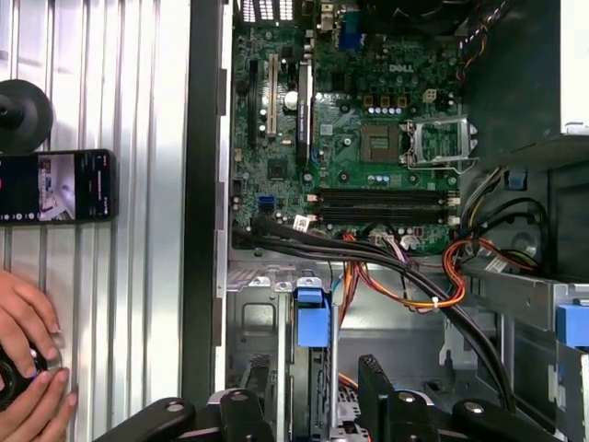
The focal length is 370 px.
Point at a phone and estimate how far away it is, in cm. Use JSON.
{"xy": [51, 188], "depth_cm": 39.3}
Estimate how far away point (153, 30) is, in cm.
41.0
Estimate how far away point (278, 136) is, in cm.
39.2
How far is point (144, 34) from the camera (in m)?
0.41
